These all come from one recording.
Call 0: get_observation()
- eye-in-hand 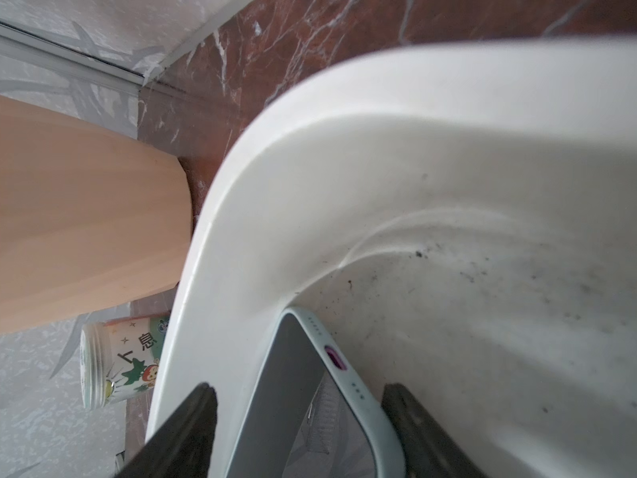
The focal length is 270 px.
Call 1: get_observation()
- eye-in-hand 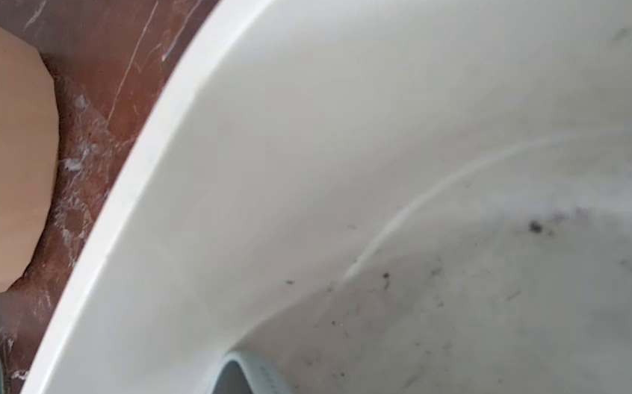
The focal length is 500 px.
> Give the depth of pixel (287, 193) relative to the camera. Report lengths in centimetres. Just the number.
10.7
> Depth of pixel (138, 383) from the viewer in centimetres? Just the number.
11.4
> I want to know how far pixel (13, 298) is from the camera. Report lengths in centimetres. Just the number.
28.1
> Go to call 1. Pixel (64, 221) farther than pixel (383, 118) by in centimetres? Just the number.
15.4
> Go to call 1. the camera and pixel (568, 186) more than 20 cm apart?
nope
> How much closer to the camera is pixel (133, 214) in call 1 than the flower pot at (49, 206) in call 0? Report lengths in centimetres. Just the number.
8.7
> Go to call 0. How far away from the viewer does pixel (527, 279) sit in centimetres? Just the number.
9.1
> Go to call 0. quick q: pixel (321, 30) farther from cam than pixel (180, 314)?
yep
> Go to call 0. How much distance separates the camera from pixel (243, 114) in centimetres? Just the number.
21.2
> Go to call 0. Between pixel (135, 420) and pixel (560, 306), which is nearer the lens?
pixel (560, 306)
